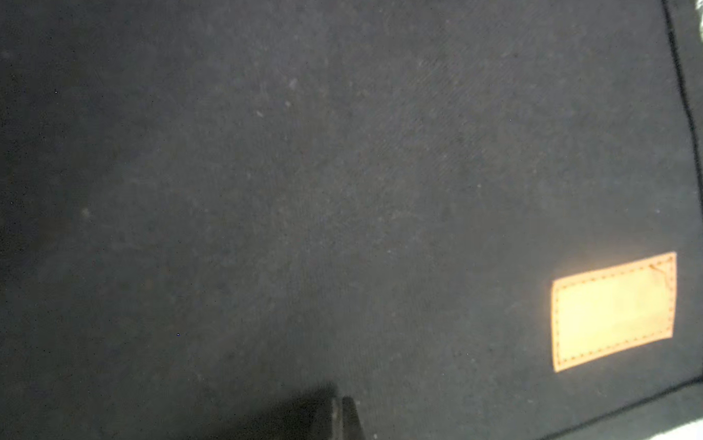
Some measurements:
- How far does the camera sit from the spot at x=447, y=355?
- 10.3 cm.
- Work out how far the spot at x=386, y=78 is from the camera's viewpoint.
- 9.1 cm.
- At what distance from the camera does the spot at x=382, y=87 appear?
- 9.1 cm.
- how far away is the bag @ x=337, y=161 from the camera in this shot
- 8.8 cm.
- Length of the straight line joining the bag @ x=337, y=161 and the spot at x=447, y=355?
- 6.2 cm.
